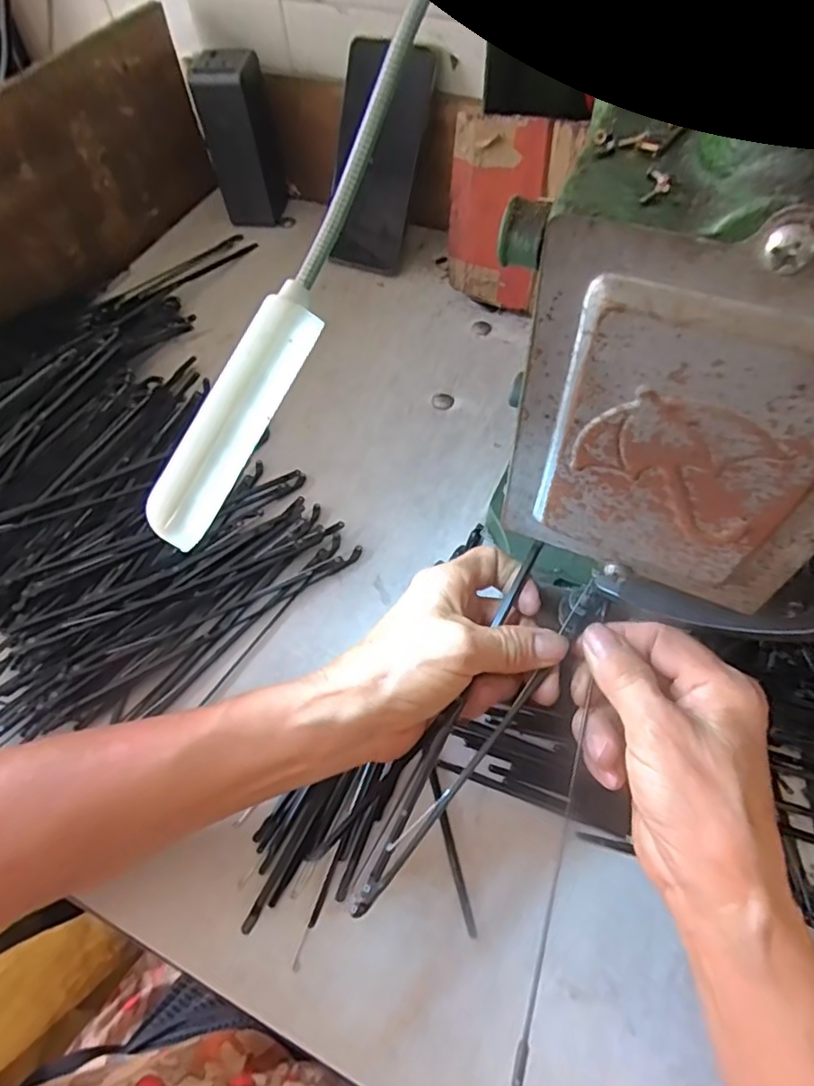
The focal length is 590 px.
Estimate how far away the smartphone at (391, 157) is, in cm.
51.9
